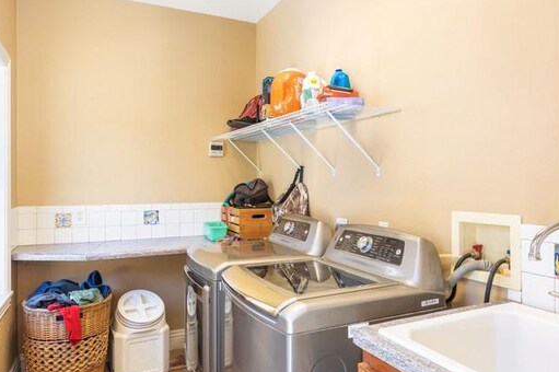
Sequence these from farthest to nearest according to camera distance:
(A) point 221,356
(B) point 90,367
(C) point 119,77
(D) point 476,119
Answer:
1. (C) point 119,77
2. (B) point 90,367
3. (A) point 221,356
4. (D) point 476,119

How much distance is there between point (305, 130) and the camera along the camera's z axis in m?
2.57

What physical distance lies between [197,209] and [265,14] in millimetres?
1649

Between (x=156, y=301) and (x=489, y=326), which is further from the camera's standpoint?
(x=156, y=301)

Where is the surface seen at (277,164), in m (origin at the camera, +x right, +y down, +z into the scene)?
(-0.01, -0.16, 3.07)

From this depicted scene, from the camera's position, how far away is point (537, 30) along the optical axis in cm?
123

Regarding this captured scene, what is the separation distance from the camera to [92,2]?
117 inches

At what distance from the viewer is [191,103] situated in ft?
10.7

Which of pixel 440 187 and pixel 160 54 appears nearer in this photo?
pixel 440 187

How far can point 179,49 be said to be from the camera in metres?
3.22

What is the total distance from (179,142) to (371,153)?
1.74 meters

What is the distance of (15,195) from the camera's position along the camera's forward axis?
8.98ft

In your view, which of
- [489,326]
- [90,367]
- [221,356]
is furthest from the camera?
[90,367]

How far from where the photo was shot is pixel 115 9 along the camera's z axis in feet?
9.92

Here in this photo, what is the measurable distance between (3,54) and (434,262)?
2476 mm

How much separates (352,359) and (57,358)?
6.12 ft

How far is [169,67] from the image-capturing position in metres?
3.18

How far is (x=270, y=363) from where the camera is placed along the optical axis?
1296 mm

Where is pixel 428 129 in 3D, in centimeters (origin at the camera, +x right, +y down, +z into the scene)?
(61, -23, 165)

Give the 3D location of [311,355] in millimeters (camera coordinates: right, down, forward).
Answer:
(96, 507, 1238)

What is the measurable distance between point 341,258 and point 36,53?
249 centimetres

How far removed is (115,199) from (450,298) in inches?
94.0
